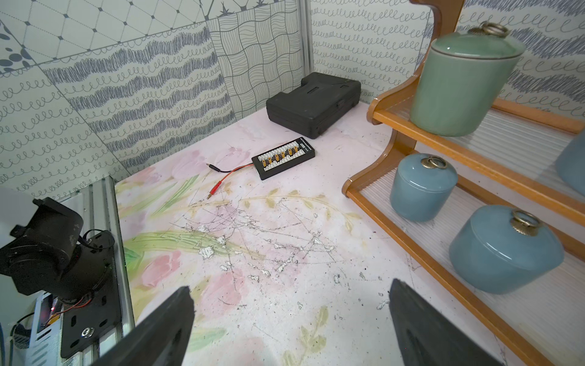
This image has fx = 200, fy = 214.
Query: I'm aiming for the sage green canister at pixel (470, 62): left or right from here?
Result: Right, as far as I can tell.
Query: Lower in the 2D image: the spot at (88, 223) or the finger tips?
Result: In the 2D image, the finger tips appear lower than the spot at (88, 223).
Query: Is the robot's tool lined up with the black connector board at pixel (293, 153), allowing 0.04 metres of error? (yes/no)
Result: No
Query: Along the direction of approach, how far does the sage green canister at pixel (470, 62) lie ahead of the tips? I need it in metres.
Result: Something like 0.162 metres.
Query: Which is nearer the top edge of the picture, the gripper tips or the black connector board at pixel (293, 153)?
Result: The black connector board at pixel (293, 153) is closer to the top edge than the gripper tips.
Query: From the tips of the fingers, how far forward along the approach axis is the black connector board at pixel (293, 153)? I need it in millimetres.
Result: It's 402 millimetres.
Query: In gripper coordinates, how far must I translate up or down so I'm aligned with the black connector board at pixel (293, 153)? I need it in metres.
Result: Go 0.079 metres down.
